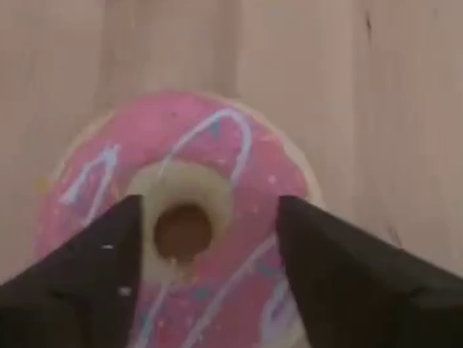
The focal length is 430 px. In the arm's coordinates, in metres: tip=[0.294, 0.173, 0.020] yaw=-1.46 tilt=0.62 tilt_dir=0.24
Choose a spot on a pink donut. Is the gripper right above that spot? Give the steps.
Pink donut: at (178, 223)
Where the gripper would land: (217, 216)
Offset right in the image ≈ -0.011 m
Offset up in the image ≈ -0.001 m
Image right, in the arm's axes = (cos(yaw), sin(yaw)) = (cos(-1.46), sin(-1.46)) = (0.111, -0.994)
Image up, in the arm's axes = (-sin(yaw), cos(yaw)) = (0.994, 0.111)
Move = offset right * image right + offset up * image up = -0.011 * (0.111, -0.994) + (-0.001) * (0.994, 0.111) = (-0.002, 0.011) m
Goal = tip + move = (0.294, 0.173) + (-0.002, 0.011) = (0.292, 0.184) m
Distance to move = sqrt((-0.002)^2 + 0.011^2) = 0.011 m
Lined up (within 0.02 m)? 0.011 < 0.02, so yes
